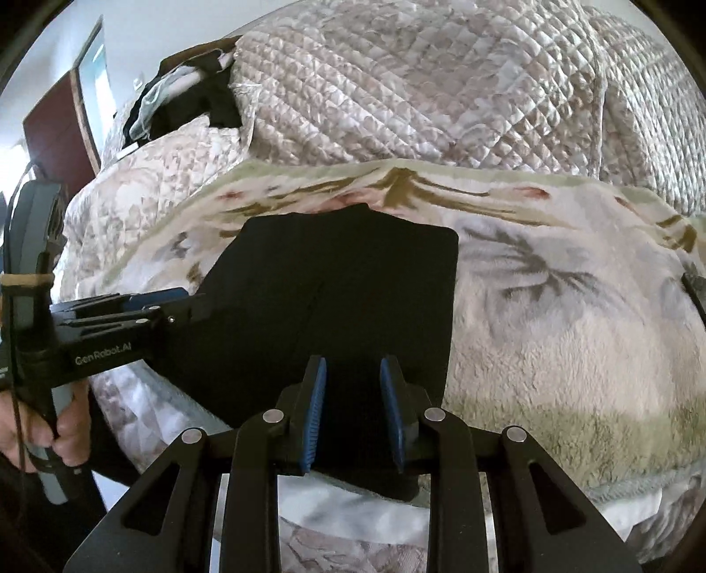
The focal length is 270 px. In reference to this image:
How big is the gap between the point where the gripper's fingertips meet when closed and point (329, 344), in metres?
0.020

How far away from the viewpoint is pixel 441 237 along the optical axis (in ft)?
0.639

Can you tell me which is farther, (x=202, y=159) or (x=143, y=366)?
(x=202, y=159)

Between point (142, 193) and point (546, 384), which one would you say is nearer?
point (546, 384)

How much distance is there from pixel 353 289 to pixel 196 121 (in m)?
0.622

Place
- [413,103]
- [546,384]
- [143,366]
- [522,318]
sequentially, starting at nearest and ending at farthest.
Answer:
1. [546,384]
2. [522,318]
3. [143,366]
4. [413,103]

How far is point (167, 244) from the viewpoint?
0.336m

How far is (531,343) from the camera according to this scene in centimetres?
13.7

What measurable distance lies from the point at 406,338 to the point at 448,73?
1.663 feet

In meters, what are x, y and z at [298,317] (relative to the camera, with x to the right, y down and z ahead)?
(-0.031, 0.013, 0.157)

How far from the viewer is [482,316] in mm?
163

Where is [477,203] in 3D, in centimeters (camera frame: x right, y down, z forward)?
(15.8, -11.6, 30.0)

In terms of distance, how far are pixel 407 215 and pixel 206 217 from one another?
31.1cm

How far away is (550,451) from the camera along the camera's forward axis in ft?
0.294

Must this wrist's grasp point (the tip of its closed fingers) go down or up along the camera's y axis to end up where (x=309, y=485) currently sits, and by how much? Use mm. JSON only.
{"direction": "down", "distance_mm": 62}

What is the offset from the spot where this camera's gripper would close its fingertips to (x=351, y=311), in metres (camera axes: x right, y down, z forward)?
(-0.001, -0.027, 0.024)

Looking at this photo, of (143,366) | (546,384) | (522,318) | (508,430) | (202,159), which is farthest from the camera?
(202,159)

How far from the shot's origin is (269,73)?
468 millimetres

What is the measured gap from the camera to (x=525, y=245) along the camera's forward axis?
218 mm

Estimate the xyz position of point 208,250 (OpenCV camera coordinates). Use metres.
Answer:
(-0.183, -0.058, 0.312)

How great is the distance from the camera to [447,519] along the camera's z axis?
0.038 m

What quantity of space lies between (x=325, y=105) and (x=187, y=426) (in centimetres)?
59.1

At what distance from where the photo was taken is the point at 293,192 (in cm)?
41.1

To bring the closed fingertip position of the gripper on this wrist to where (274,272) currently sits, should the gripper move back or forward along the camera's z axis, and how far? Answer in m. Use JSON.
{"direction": "forward", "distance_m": 0.065}

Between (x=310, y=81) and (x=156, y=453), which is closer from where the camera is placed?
(x=156, y=453)

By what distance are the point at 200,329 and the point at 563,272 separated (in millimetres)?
293

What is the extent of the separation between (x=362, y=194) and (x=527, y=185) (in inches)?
9.98
